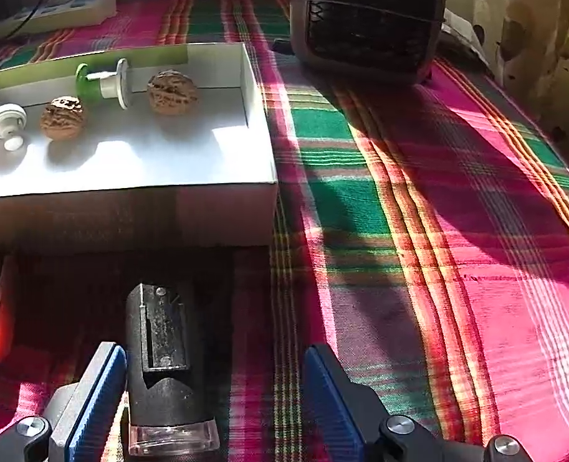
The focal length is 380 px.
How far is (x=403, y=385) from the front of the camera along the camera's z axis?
0.428 ft

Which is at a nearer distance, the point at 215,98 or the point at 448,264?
the point at 448,264

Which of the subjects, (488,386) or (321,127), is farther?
(321,127)

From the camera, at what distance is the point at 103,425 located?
82 mm

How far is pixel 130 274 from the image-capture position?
147mm

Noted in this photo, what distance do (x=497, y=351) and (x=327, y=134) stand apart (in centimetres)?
15.5

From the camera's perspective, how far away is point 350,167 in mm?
209

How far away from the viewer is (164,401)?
0.311 ft

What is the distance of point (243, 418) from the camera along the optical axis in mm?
116

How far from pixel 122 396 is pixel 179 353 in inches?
0.89

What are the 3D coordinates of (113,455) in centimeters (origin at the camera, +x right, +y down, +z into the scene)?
(-5.2, 7.3, 9.9)

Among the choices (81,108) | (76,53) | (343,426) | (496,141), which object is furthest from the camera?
(76,53)

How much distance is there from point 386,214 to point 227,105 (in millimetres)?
122

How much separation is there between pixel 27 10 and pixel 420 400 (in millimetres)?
571

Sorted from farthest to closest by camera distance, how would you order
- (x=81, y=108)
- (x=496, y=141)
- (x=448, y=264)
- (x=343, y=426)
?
(x=496, y=141) > (x=81, y=108) > (x=448, y=264) > (x=343, y=426)

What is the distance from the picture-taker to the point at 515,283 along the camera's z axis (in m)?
0.17

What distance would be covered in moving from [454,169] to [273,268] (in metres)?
0.14

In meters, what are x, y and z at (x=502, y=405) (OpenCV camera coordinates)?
(0.093, 0.067, 0.127)

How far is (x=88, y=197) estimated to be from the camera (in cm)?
12.6

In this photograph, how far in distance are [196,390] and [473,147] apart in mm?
244

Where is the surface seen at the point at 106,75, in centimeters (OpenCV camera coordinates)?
(-10.7, -10.0, 20.9)

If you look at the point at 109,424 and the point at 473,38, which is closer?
the point at 109,424

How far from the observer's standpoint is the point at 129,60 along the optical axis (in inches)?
8.78
